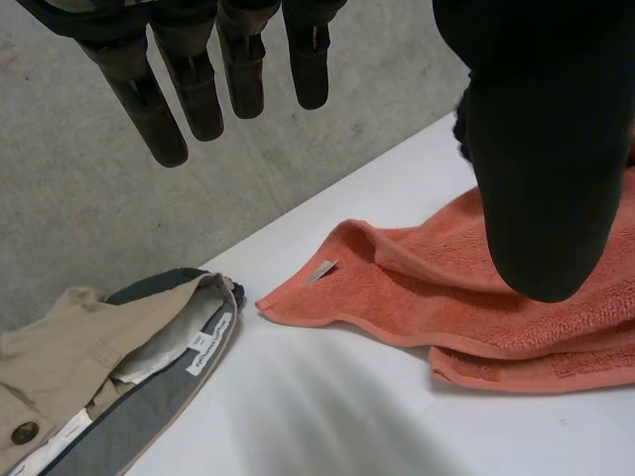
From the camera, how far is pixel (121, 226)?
Estimated at 644 mm.
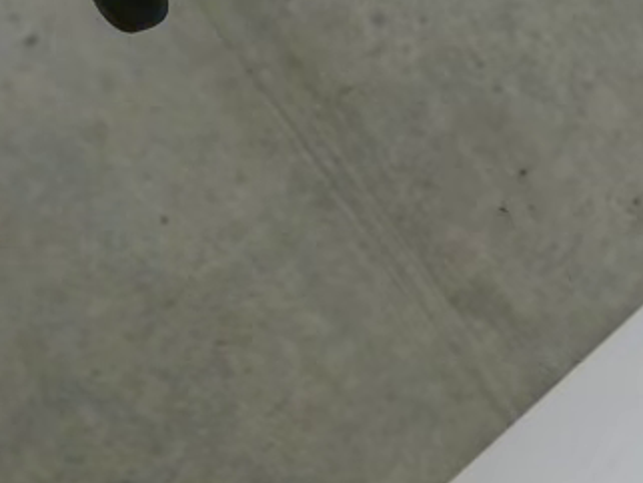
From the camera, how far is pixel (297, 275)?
Estimated at 663 mm.
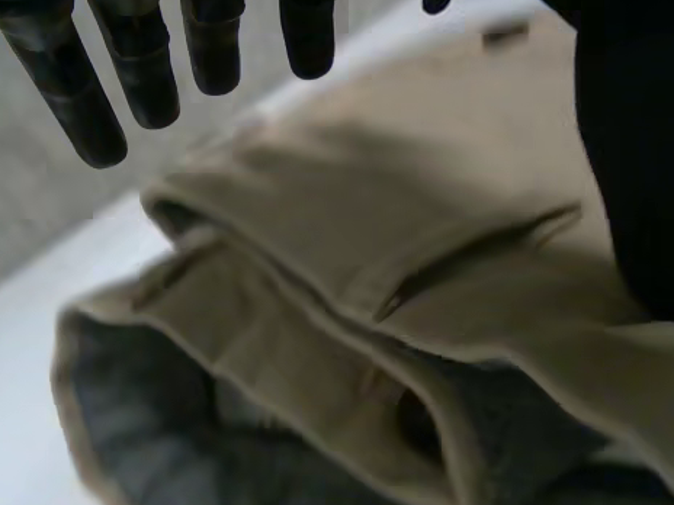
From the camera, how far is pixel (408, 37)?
Estimated at 599 mm.
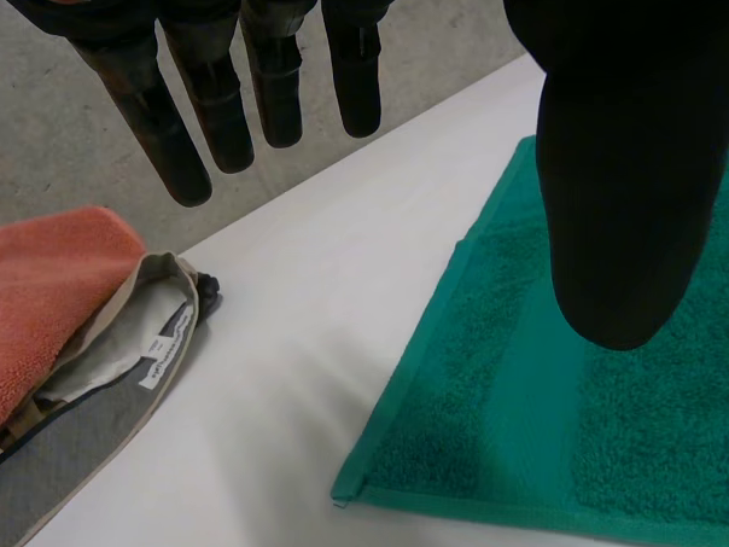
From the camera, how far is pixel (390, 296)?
Estimated at 330 mm.
